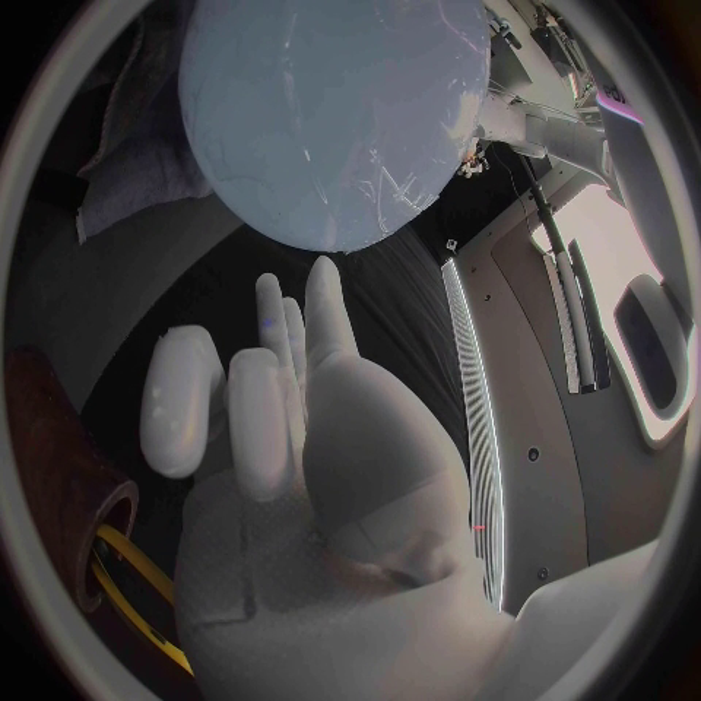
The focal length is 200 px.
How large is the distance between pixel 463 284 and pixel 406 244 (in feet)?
2.841

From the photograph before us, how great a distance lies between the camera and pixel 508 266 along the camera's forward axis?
1.545m

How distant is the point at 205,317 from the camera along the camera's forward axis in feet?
1.633

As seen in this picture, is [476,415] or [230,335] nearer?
[230,335]

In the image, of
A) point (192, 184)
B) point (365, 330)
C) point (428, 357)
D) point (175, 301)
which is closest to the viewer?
point (192, 184)

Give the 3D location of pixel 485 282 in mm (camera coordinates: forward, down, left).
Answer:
(1789, -592, -1553)

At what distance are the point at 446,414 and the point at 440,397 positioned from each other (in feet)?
0.341

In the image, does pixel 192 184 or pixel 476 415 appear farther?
pixel 476 415

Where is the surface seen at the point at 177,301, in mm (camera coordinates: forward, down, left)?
(452, -115, 497)

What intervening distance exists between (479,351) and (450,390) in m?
0.532

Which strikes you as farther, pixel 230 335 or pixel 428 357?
pixel 428 357

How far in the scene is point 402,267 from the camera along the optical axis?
1.554 m

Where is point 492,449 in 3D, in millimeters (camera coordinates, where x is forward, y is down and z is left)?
(1126, 584, -1086)

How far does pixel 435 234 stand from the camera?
2356mm

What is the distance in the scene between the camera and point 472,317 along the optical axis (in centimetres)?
180.6

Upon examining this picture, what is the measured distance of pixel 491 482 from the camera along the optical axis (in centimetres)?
100.7

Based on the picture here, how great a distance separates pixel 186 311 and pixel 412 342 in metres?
1.194

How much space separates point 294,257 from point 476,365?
1670 millimetres

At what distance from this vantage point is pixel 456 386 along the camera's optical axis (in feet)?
4.934

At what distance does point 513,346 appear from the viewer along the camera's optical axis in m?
1.280

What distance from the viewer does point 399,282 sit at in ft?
4.608

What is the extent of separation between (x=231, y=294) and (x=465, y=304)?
2240mm

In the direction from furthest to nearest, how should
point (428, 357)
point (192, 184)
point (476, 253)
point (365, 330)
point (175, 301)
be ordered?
point (476, 253) > point (428, 357) > point (365, 330) > point (175, 301) > point (192, 184)
